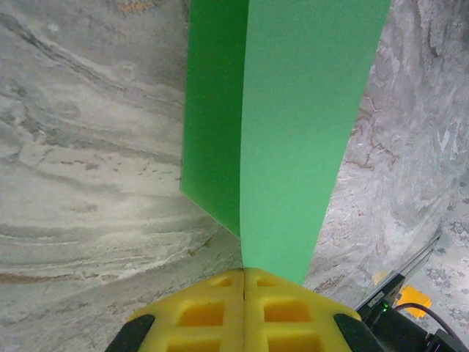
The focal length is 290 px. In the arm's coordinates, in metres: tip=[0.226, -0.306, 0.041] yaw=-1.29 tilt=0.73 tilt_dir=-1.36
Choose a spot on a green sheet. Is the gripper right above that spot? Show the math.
Green sheet: pixel (279, 69)
Where the gripper would land: (193, 241)
Error right in the image ≈ 0.020 m
Error up in the image ≈ 0.064 m
Image right, in the arm's axes = (cos(yaw), sin(yaw)) = (cos(-1.29), sin(-1.29)) = (0.277, -0.961)
Image up, in the arm's axes = (-sin(yaw), cos(yaw)) = (0.961, 0.277)
Move = error right · image right + error up · image up = 0.020 · (0.277, -0.961) + 0.064 · (0.961, 0.277) = (0.067, -0.001) m
Goal = tip + move = (0.226, -0.306) + (0.067, -0.001) = (0.293, -0.307) m
Distance to move = √(0.067² + (-0.001)²) = 0.067 m
Lined up (within 0.02 m)? 0.067 ≥ 0.02, so no
